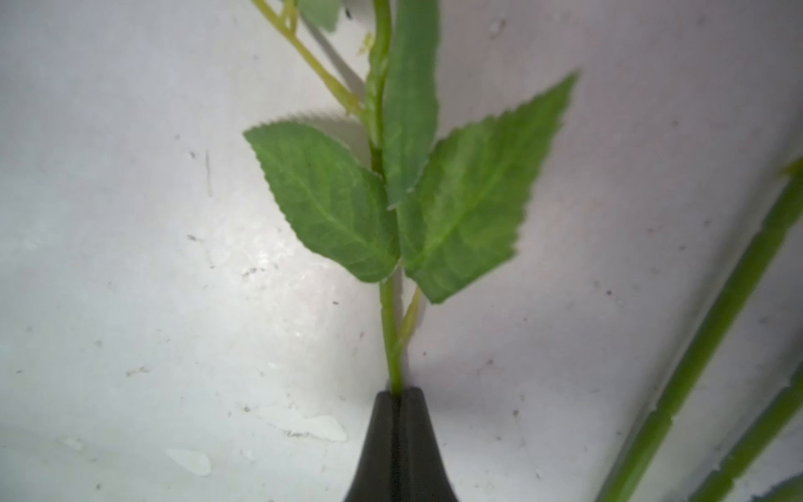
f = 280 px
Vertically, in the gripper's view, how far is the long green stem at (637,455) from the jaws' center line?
down by 2.0 cm

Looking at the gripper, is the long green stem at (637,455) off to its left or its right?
right

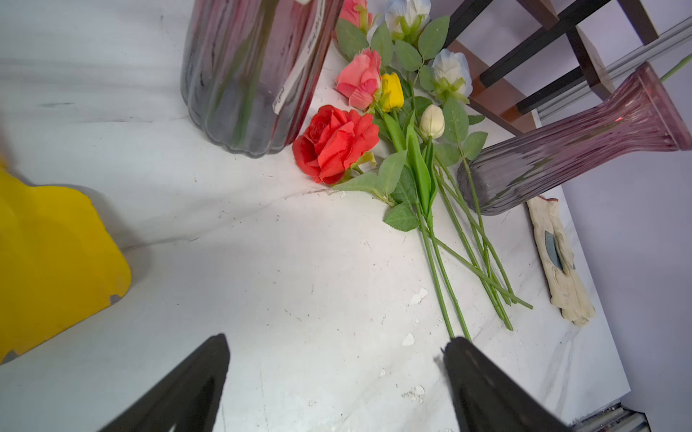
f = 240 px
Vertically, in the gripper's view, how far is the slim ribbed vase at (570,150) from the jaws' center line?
up by 1.8 cm

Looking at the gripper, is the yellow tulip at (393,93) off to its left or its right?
right

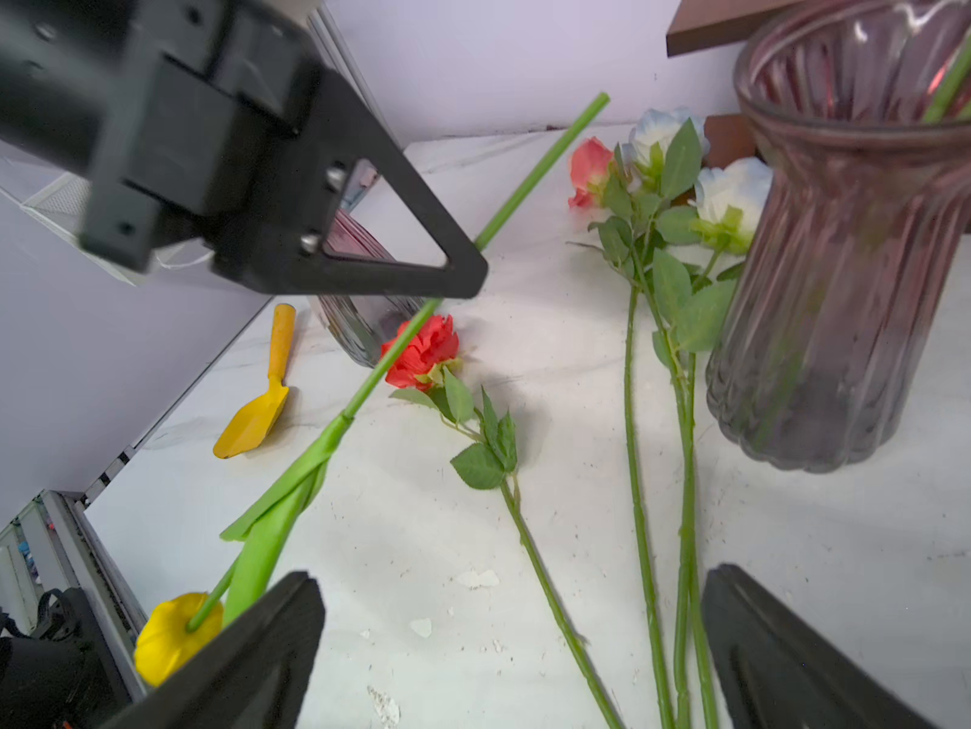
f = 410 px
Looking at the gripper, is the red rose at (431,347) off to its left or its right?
left

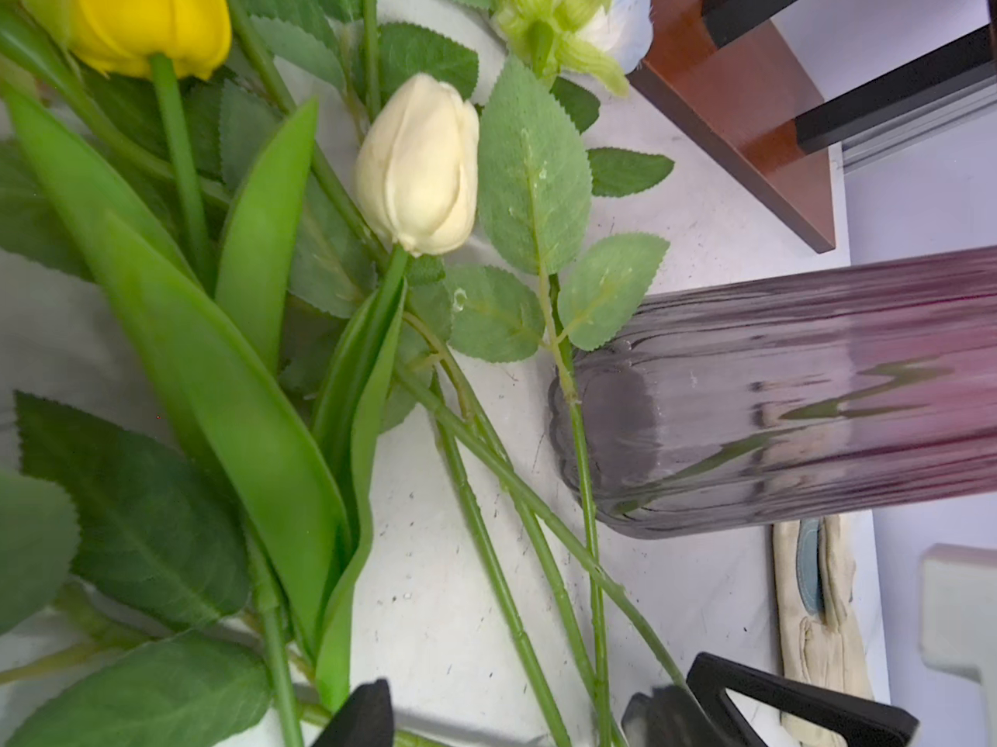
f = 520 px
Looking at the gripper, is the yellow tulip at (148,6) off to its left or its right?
left

